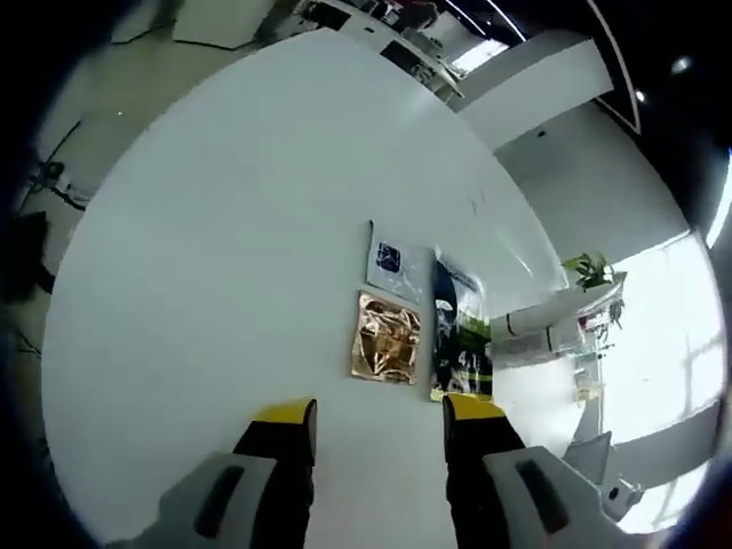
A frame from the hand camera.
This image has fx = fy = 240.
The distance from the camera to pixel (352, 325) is 16.7 cm.
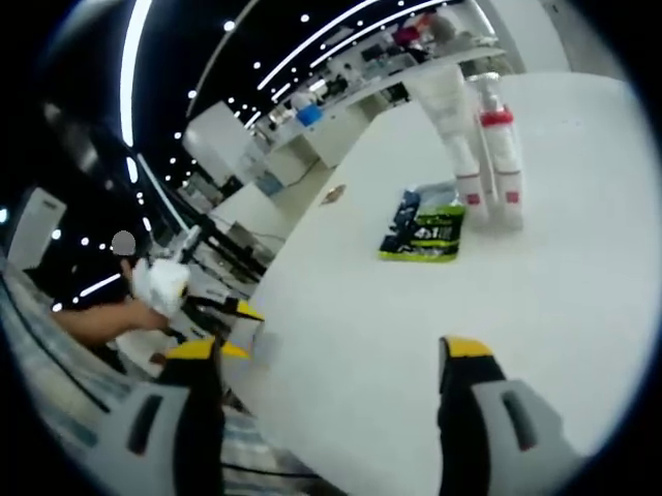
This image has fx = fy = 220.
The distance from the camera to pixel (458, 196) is 26.7 cm.
